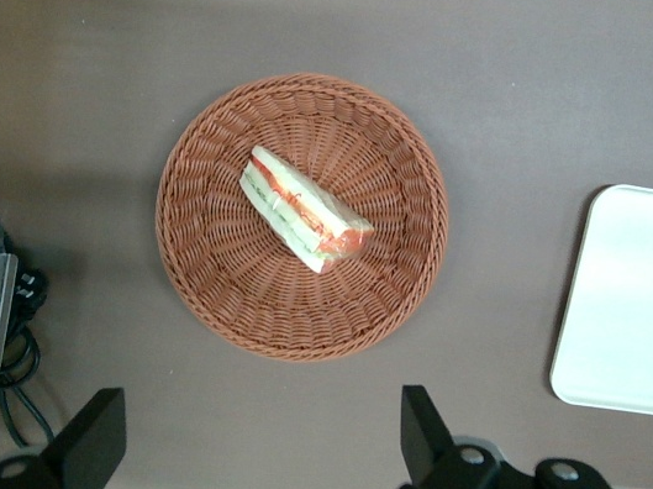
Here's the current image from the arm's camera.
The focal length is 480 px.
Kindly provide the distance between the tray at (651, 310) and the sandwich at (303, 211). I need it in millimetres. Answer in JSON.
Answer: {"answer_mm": 436}
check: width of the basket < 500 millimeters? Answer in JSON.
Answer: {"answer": true}
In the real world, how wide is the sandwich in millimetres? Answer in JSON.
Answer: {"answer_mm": 58}
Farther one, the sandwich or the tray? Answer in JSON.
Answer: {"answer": "tray"}
